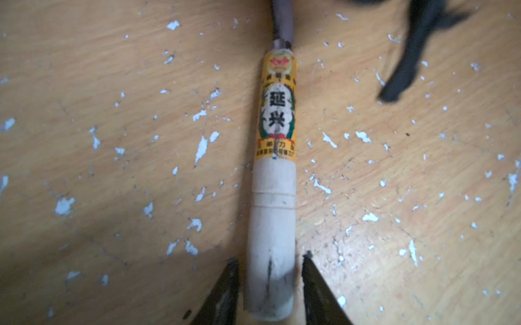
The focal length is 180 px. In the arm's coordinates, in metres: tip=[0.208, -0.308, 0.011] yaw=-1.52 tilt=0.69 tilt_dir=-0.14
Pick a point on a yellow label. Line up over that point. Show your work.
Yellow label: pixel (275, 127)
Where the gripper would land: (267, 267)
Gap right in the image ≈ 0.002 m
Gap up in the image ≈ 0.066 m
Image right, in the arm's axes = (cos(yaw), sin(yaw)) = (cos(-1.52), sin(-1.52)) = (0.051, -0.999)
Image up, in the arm's axes = (-sin(yaw), cos(yaw)) = (0.999, 0.051)
Move = gap right · image right + gap up · image up = 0.002 · (0.051, -0.999) + 0.066 · (0.999, 0.051) = (0.066, 0.001) m
New position = tip + move = (0.208, -0.308) + (0.066, 0.001) = (0.274, -0.307) m
Length of the move = √(0.066² + 0.001²) = 0.066 m
Lined up already (within 0.02 m)? 0.066 ≥ 0.02, so no
